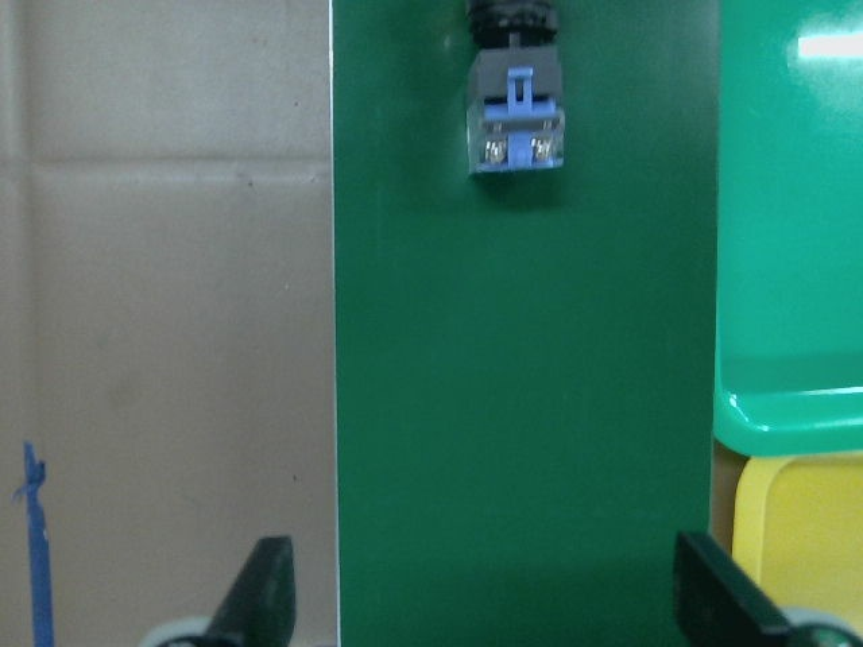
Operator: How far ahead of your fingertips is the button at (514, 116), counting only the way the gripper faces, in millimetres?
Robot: Approx. 71 millimetres.
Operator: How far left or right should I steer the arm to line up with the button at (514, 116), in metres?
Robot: Just about 0.016 metres to the right.
